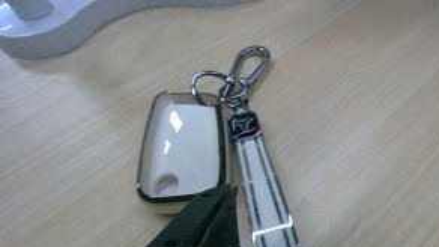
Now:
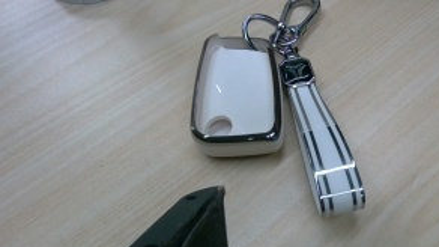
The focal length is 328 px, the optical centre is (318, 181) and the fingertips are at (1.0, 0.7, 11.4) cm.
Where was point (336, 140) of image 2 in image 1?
[275, 199]
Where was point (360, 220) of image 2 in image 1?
out of view
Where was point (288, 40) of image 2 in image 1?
[238, 92]
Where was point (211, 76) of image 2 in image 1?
[159, 132]
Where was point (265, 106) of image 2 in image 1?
[211, 161]
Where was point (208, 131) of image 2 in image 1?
[155, 190]
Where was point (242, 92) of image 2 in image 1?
[190, 148]
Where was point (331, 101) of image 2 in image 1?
[278, 153]
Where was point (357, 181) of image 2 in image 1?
[293, 240]
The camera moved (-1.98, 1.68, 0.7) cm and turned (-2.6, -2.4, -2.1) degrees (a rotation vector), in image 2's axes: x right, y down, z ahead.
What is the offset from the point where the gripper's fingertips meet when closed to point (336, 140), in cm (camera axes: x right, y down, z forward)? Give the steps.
Match in image 1: (275, 199)
Lens distortion: small
With the camera's turn undone = (275, 199) rotated by (2.6, 2.4, 2.1) degrees = (289, 183)
Parallax in x = 289 - 336 = -47 px
Pixels from centre = 289 - 318 = -29 px
Depth = (focal length * move right - pixels from centre * move ahead) / parallax = (328 * (-1.98) - (-29) * 0.7) / (-47) = (-649.44 - (-20.3)) / (-47) = -629.14 / (-47) = 13.4 cm
Right of the camera = (x - centre x) * depth / focal length = (336 - 318) * 13.4 / 328 = 0.7 cm
Down from the camera = (y - centre y) * depth / focal length = (140 - 181) * 13.4 / 328 = -1.7 cm
Offset = (right, down, depth) - fingertips = (0.7, -1.7, 13.4) - (1.0, 0.7, 11.4) = (-0.3, -2.4, 2.0) cm
Would closing now pinch that exact spot? no
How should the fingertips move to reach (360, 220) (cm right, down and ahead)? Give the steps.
Match in image 1: out of view, so can't triangulate
Depth by eye: about 13.9 cm
Right of the camera = (x - centre x) * depth / focal length = (360 - 318) * 13.9 / 328 = 1.8 cm
Down from the camera = (y - centre y) * depth / focal length = (220 - 181) * 13.9 / 328 = 1.7 cm
Offset = (right, down, depth) - fingertips = (1.8, 1.7, 13.9) - (1.0, 0.7, 11.4) = (0.8, 1.0, 2.5) cm
Would closing now pinch that exact spot? no
